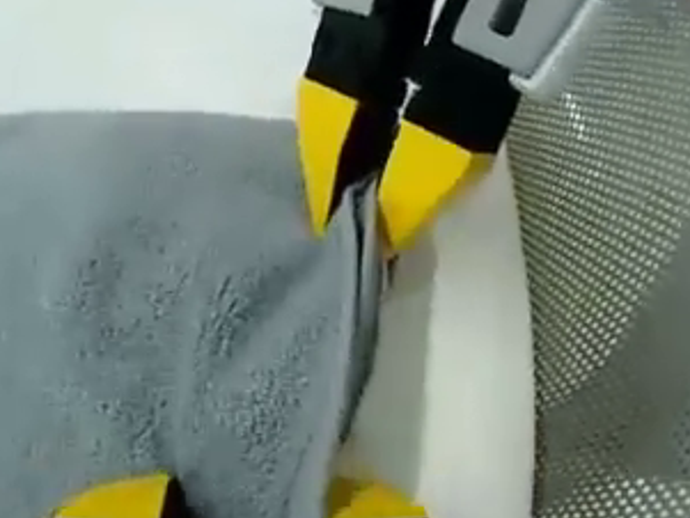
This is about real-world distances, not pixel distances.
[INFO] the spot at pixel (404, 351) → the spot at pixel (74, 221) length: 0.12 meters
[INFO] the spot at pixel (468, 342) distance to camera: 0.15 meters
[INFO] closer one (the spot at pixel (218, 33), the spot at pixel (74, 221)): the spot at pixel (74, 221)
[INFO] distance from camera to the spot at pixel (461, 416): 0.14 meters
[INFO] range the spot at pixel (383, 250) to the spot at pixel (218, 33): 0.18 meters
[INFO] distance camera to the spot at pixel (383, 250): 0.14 meters
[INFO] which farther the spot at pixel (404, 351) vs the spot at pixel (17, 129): the spot at pixel (17, 129)
